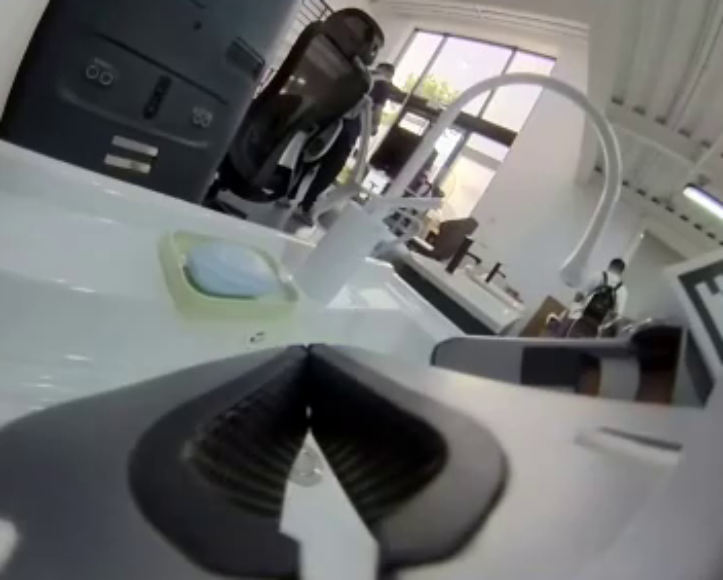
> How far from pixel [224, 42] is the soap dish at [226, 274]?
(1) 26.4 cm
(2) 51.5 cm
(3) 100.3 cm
2
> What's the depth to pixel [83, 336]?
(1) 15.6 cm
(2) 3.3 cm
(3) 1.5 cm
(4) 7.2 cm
1
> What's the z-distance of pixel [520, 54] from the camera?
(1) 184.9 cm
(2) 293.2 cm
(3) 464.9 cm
3
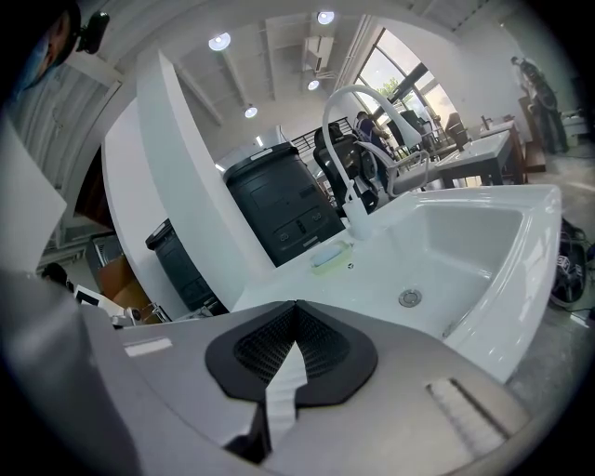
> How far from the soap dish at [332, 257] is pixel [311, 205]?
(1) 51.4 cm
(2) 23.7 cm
1
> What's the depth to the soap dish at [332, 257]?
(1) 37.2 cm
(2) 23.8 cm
1
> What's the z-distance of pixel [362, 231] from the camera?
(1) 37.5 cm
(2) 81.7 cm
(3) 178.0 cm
1
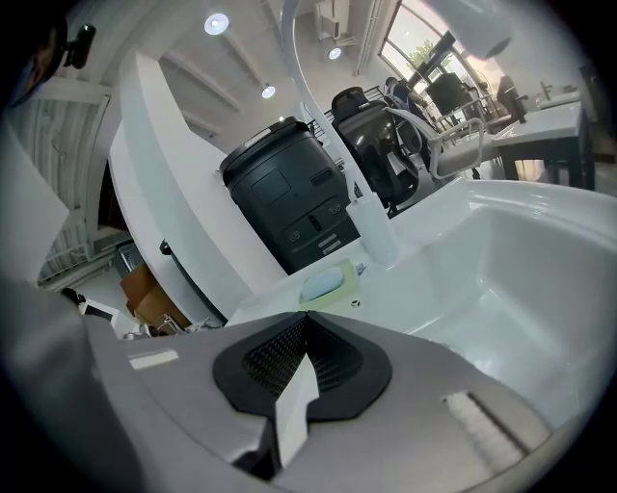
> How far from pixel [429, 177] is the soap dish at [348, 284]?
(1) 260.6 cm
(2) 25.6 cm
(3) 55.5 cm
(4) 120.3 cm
4
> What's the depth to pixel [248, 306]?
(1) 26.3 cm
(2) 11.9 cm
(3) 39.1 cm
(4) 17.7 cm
3
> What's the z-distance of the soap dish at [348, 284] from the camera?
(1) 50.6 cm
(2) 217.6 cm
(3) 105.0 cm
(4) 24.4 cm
4
